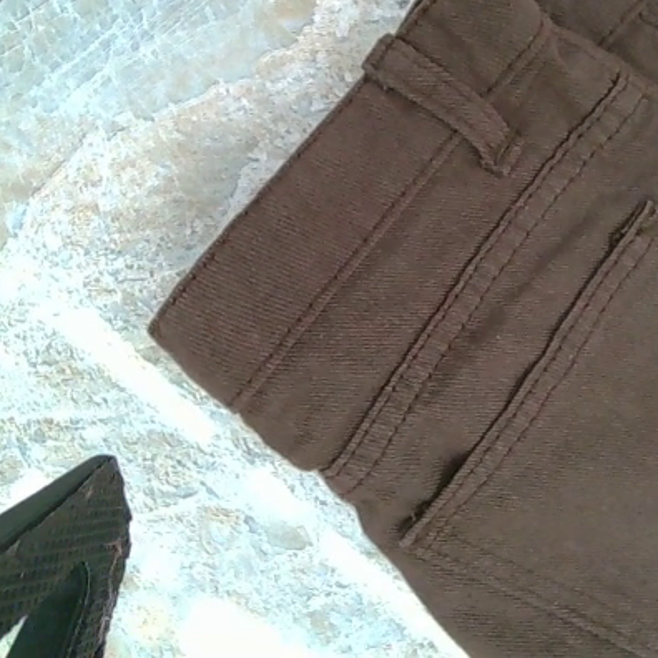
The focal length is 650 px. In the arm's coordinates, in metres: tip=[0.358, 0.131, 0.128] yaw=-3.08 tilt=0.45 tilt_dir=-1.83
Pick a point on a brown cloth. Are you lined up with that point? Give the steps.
Brown cloth: at (575, 250)
Going straight down, the gripper lands at: (343, 355)
Error right in the picture ~ 0.081 m
Error up in the picture ~ 0.032 m
Picture right, in the arm's axes = (cos(yaw), sin(yaw)) = (cos(-3.08), sin(-3.08)) = (-0.998, -0.062)
Picture up, in the arm's axes = (-sin(yaw), cos(yaw)) = (0.062, -0.998)
Move = error right * picture right + error up * picture up = 0.081 * (-0.998, -0.062) + 0.032 * (0.062, -0.998) = (-0.079, -0.037) m
New position = tip + move = (0.358, 0.131) + (-0.079, -0.037) = (0.279, 0.094) m
Length of the move = sqrt((-0.079)**2 + (-0.037)**2) = 0.087 m
Lined up (within 0.02 m)? 0.087 >= 0.02, so no
